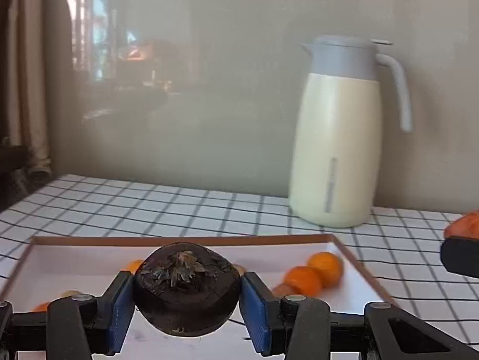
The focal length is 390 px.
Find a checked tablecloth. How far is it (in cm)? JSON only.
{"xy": [137, 203], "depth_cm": 62.0}
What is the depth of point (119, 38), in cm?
68.5
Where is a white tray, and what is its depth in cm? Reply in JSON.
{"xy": [64, 270], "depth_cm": 39.9}
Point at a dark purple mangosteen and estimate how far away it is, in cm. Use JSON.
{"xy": [186, 299], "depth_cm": 13.2}
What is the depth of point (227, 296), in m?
0.134
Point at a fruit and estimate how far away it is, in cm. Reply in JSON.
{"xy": [472, 227], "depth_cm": 16.0}
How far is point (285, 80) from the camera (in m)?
0.637
